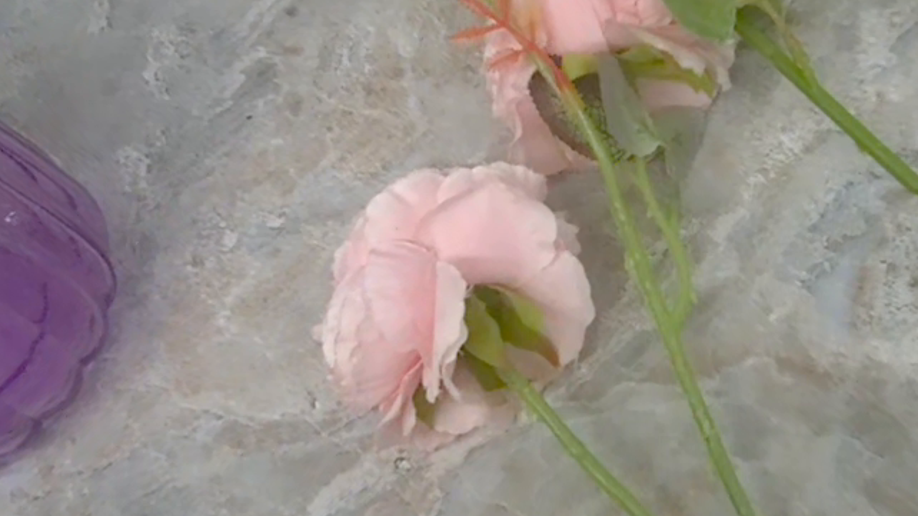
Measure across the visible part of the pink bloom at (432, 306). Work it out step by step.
True size ≈ 6.9 cm
Endpoints: (333, 380), (558, 215)
Apparent size = √((558 − 333)² + (380 − 215)²) = 279 px
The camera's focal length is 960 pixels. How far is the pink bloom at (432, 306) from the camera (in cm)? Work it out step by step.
Depth = focal length × true size ÷ apparent size = 960 × 6.9 ÷ 279 = 23.7 cm
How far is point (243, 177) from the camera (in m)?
0.326
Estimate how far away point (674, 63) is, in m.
0.282
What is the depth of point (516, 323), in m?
0.257
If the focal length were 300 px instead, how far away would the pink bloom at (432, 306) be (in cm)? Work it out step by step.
Depth = focal length × true size ÷ apparent size = 300 × 6.9 ÷ 279 = 7.4 cm
